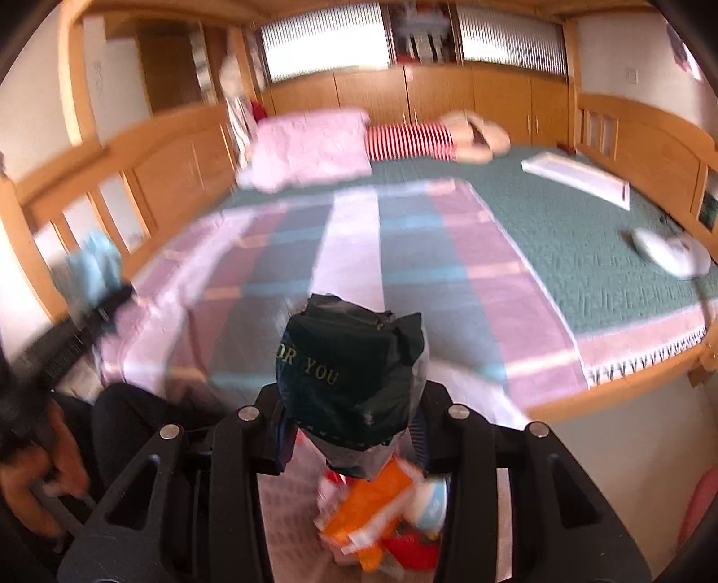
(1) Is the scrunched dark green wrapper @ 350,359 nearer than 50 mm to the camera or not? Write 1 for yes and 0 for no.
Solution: 0
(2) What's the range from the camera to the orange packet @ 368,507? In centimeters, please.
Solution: 22.4
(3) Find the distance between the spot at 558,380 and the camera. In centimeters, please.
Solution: 28.3
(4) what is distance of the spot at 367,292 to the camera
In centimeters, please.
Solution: 47.1
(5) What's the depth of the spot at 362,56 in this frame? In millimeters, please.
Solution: 1131
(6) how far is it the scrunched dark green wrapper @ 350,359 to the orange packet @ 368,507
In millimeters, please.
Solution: 258
